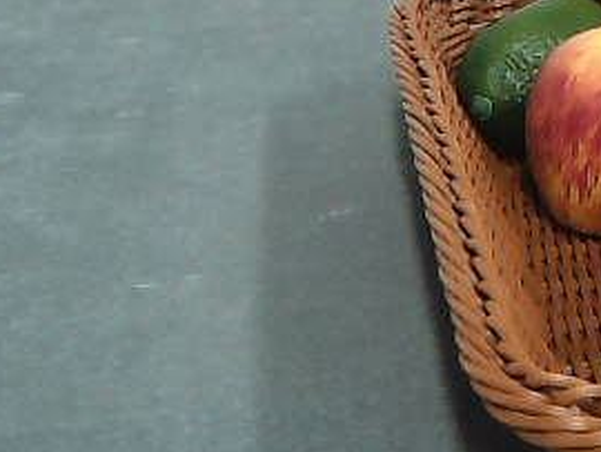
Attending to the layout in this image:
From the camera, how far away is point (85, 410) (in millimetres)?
316

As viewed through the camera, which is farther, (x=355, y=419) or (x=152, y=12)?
(x=152, y=12)

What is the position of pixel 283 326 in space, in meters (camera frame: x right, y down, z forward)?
(-0.006, 0.034, 0.343)

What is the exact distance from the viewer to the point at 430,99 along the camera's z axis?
0.34 meters

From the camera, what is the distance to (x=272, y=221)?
15.83 inches

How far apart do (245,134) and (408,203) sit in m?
0.10

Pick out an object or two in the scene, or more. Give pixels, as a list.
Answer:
- green fruit [526,59]

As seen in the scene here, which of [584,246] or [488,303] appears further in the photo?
[584,246]

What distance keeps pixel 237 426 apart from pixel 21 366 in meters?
0.08

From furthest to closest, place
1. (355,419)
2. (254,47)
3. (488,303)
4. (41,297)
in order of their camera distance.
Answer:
1. (254,47)
2. (41,297)
3. (355,419)
4. (488,303)

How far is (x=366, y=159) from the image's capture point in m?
0.44

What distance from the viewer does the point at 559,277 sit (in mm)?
333

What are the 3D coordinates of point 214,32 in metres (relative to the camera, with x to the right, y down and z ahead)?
(-0.049, -0.112, 0.591)

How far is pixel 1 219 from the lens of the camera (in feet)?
1.39

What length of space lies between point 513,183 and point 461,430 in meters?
0.13

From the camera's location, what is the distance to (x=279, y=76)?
0.53m

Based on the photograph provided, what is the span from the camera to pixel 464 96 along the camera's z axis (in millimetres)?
391

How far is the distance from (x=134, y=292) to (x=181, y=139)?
0.12 metres
